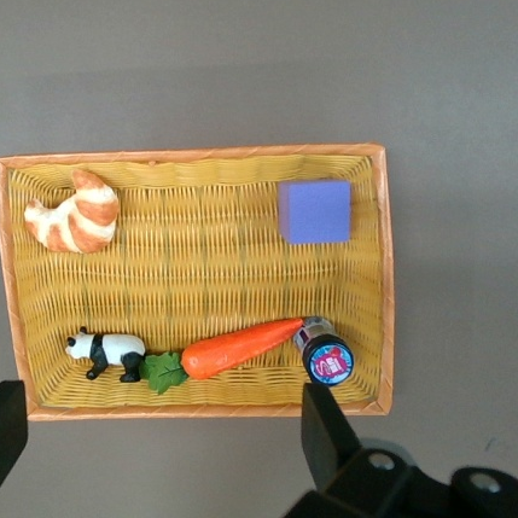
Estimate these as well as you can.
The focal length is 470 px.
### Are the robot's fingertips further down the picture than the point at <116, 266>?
Yes.

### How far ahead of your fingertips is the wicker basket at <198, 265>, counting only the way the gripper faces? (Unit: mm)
It's 377 mm.

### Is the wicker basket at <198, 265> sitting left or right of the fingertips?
That's right.

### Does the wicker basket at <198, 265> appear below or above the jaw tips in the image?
The wicker basket at <198, 265> appears above the jaw tips in the image.

